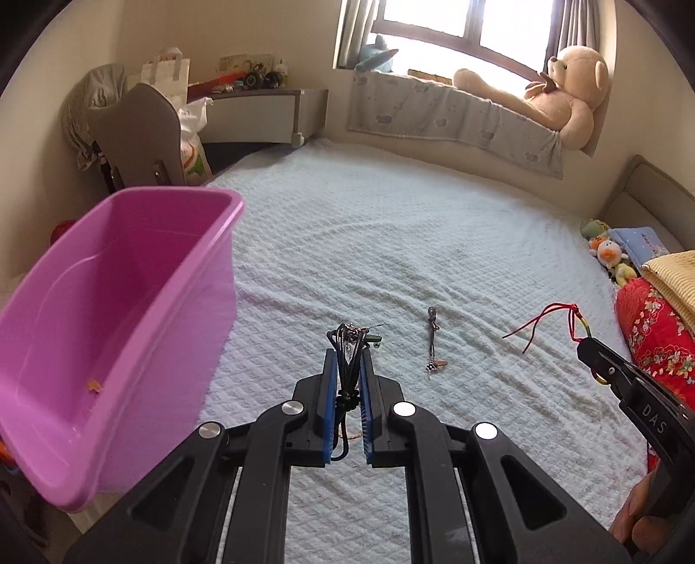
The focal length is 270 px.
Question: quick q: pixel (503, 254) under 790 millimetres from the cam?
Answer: yes

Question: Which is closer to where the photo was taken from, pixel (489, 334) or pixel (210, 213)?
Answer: pixel (210, 213)

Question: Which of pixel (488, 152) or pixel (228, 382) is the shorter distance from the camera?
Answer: pixel (228, 382)

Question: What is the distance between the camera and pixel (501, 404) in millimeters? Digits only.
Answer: 322

